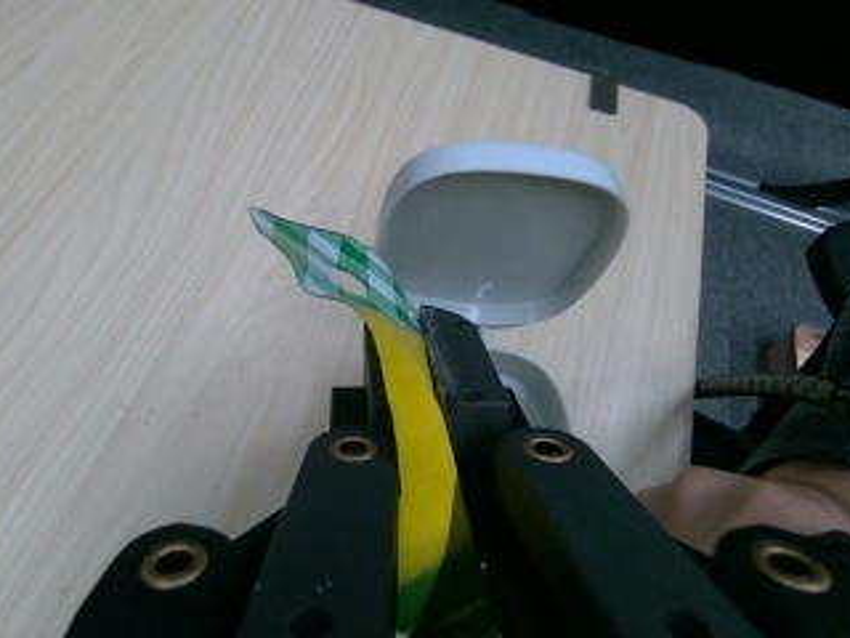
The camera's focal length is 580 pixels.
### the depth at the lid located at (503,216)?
~0.176 m

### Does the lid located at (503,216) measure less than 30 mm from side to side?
No

